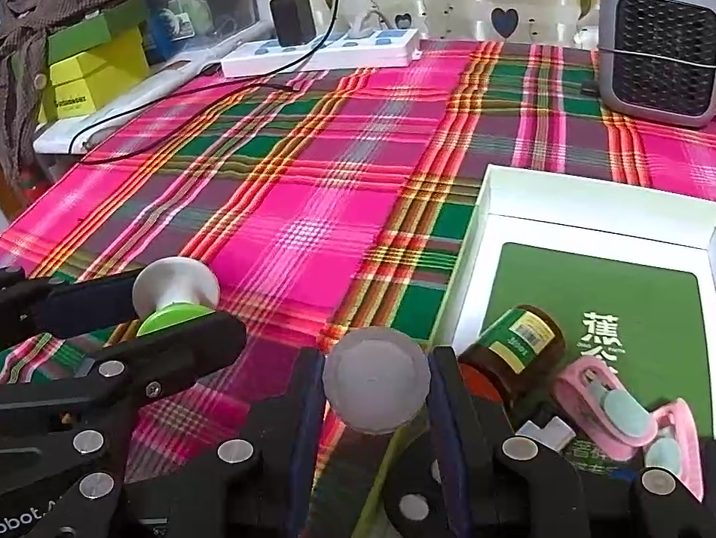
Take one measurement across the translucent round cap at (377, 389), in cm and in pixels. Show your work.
Actual size: about 2.8 cm
Edges: (377, 326), (377, 435)
Size in the image = 435 - 326 = 109 px
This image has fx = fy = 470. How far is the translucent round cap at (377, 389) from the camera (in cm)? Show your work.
Distance = focal length * actual size / size in the image = 470 * 2.8 / 109 = 12.1 cm
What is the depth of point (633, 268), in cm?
22.7
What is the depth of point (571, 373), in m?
0.169
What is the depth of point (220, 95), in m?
0.522
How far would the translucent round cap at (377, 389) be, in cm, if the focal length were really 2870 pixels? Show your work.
Distance = focal length * actual size / size in the image = 2870 * 2.8 / 109 = 73.7 cm
